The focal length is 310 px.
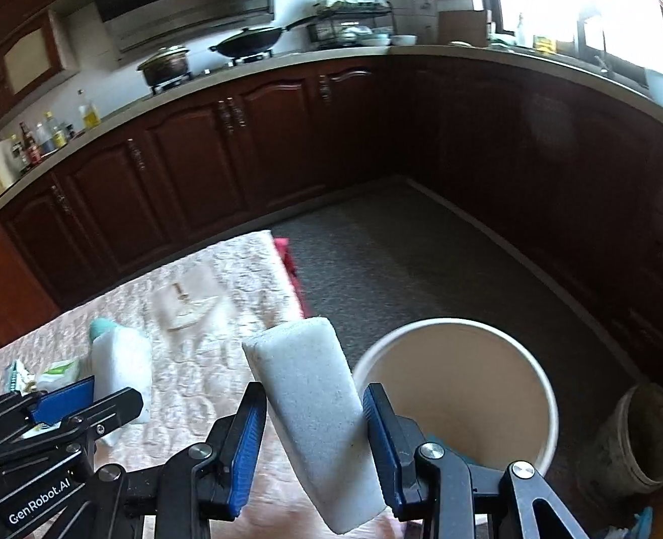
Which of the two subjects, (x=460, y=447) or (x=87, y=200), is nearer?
(x=460, y=447)

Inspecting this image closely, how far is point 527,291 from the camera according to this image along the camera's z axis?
101.2cm

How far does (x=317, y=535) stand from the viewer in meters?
0.13

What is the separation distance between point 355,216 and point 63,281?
1.51 meters

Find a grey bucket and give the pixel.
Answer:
(633,440)

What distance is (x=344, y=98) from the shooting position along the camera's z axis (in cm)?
132.4

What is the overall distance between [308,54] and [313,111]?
283mm

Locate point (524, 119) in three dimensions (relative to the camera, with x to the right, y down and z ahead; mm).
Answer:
(653, -530, 818)

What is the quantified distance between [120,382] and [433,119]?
1464 mm

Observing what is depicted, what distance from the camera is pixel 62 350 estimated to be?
1.124 ft

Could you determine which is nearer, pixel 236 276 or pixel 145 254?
pixel 236 276

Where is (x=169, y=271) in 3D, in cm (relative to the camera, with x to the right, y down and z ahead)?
(-25.3, -0.3, 44.5)

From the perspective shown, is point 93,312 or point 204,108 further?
point 204,108

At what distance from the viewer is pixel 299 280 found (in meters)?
1.22

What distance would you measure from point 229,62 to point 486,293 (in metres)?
1.65

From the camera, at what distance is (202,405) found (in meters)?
0.26

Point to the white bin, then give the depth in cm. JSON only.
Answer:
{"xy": [456, 390], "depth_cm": 45.5}

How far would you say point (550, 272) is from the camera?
970 millimetres

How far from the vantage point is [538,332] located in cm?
87.3
